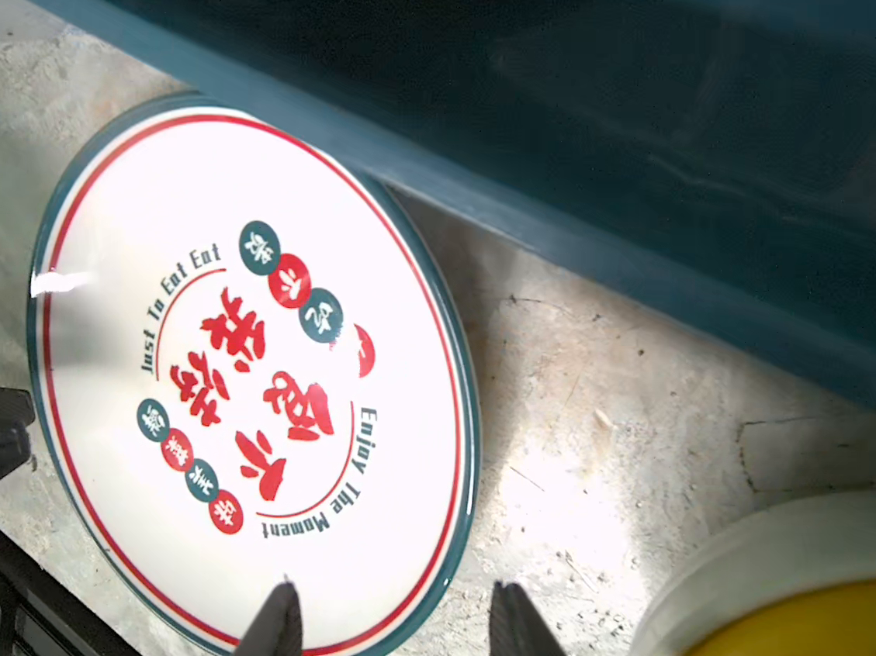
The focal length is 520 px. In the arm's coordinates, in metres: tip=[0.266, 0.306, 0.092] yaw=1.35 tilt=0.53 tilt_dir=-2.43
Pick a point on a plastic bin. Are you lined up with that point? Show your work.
Plastic bin: at (778, 105)
Where the gripper would land: (482, 461)
Gap right in the picture ≈ 0.066 m
Gap up in the picture ≈ 0.091 m
Picture right, in the arm's axes = (cos(yaw), sin(yaw)) = (cos(1.35), sin(1.35)) = (0.219, 0.976)
Picture up, in the arm's axes = (-sin(yaw), cos(yaw)) = (-0.976, 0.219)
Move = gap right × picture right + gap up × picture up = 0.066 × (0.219, 0.976) + 0.091 × (-0.976, 0.219) = (-0.074, 0.084) m
Goal = tip + move = (0.266, 0.306) + (-0.074, 0.084) = (0.192, 0.390) m
Distance to move = √((-0.074)² + 0.084²) = 0.112 m
Lined up (within 0.02 m)? 0.112 ≥ 0.02, so no
